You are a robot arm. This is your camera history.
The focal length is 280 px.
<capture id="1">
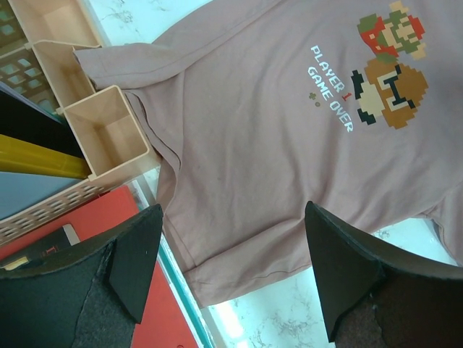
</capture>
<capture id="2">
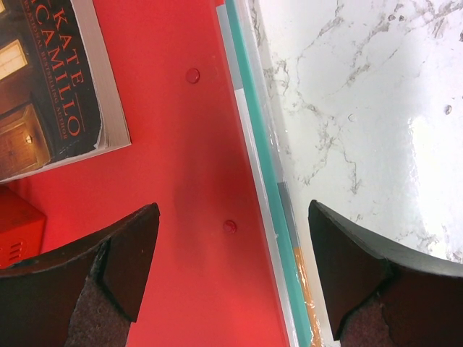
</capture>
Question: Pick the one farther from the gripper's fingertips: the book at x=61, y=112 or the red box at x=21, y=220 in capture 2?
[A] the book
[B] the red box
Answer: B

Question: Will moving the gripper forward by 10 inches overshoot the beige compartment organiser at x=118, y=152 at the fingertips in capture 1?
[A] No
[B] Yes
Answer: B

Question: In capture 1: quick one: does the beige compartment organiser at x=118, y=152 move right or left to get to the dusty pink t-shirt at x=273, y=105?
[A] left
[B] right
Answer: B

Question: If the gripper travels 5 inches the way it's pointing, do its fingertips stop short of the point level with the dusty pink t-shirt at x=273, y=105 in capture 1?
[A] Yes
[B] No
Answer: A

